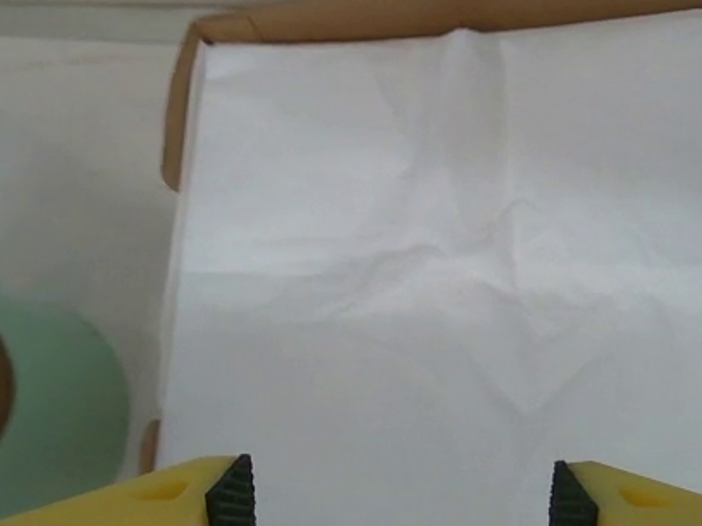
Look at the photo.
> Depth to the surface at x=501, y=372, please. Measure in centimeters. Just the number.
21
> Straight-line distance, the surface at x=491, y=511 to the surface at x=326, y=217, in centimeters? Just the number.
11
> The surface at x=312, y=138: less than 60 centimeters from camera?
yep
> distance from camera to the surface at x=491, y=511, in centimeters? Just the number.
20
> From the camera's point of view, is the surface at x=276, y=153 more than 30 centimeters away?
nope
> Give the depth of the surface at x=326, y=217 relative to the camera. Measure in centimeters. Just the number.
23
